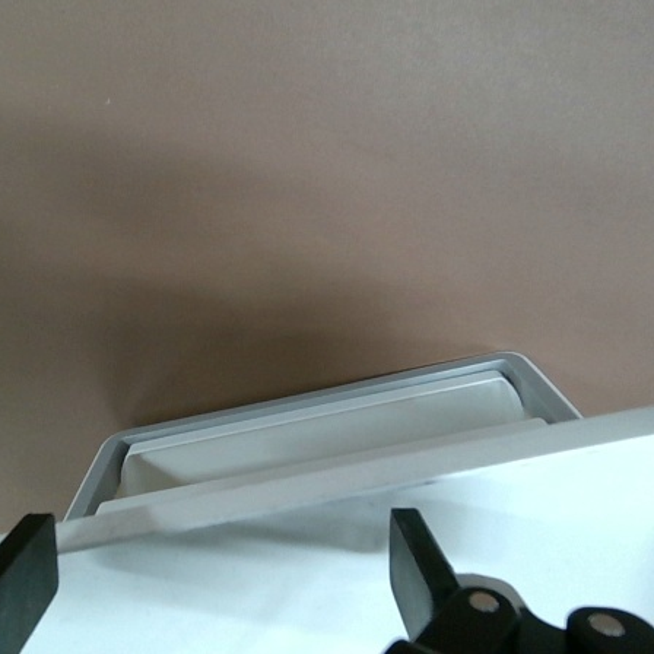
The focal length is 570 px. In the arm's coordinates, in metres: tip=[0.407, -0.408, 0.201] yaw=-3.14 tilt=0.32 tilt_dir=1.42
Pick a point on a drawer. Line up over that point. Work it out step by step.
Drawer: pixel (374, 567)
Going straight down, the gripper lands at: (226, 523)
Offset right in the picture ≈ 0.044 m
Offset up in the picture ≈ -0.017 m
Picture right, in the arm's axes = (cos(yaw), sin(yaw)) = (cos(-3.14), sin(-3.14)) = (-1.000, -0.002)
Picture up, in the arm's axes = (-sin(yaw), cos(yaw)) = (0.002, -1.000)
Move = offset right × picture right + offset up × picture up = 0.044 × (-1.000, -0.002) + (-0.017) × (0.002, -1.000) = (-0.044, 0.017) m
New position = tip + move = (0.407, -0.408) + (-0.044, 0.017) = (0.363, -0.391) m
Distance to move = √((-0.044)² + 0.017²) = 0.047 m
Lined up before moving (within 0.02 m)? 0.047 ≥ 0.02, so no
